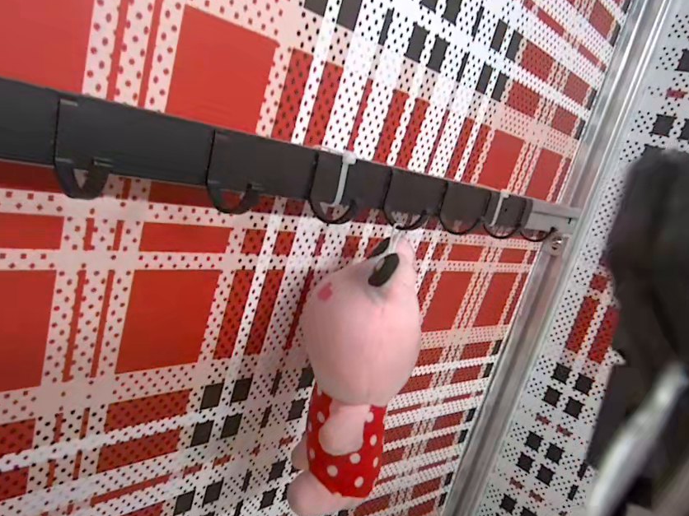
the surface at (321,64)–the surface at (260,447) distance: 311 millimeters
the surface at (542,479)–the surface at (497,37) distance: 562 millimeters
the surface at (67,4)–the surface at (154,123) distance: 61 millimeters
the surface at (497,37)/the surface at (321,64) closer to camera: The surface at (321,64)
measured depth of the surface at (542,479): 790 millimeters
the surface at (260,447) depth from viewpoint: 496 millimeters
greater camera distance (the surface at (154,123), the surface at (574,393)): The surface at (574,393)
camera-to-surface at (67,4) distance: 254 millimeters
